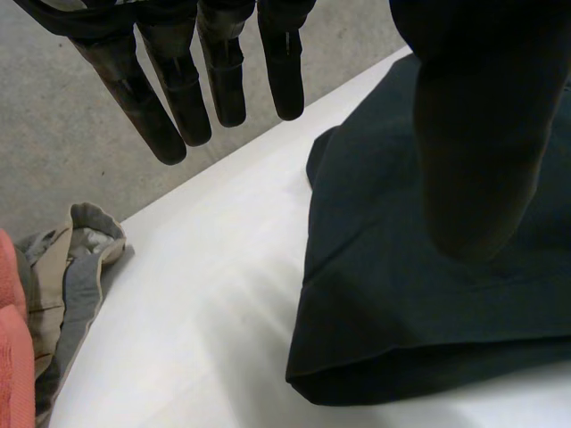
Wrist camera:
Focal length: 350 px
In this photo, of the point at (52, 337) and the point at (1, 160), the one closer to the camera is the point at (52, 337).
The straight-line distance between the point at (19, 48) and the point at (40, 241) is three hundred twelve millimetres.
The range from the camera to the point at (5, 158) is five hundred seventy-three millimetres.
